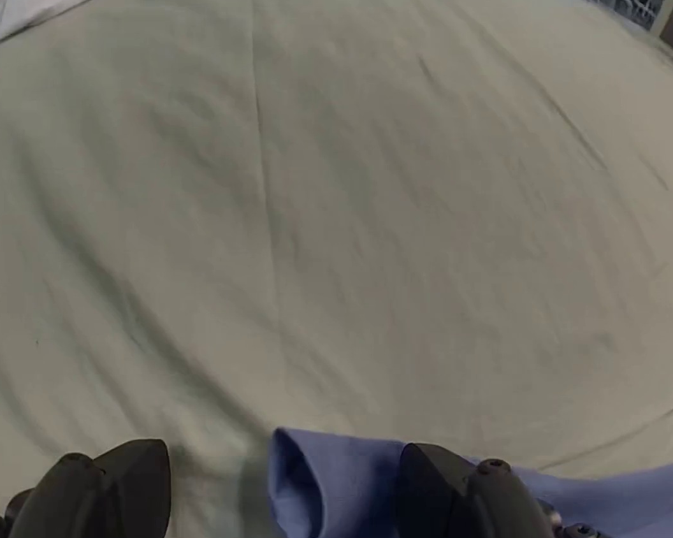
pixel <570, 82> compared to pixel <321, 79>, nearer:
pixel <321, 79>
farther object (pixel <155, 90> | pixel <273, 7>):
pixel <273, 7>
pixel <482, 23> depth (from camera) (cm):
20.3
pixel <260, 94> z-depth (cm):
14.9
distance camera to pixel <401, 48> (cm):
16.7
